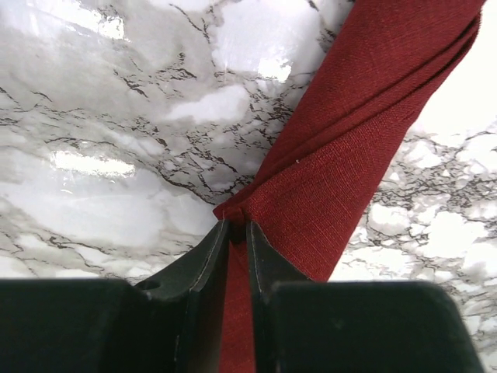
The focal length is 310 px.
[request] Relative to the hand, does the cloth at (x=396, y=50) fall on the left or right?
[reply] right
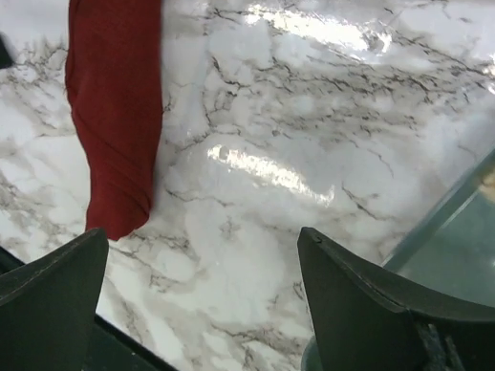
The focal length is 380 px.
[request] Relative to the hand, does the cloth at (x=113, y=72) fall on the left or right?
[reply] left
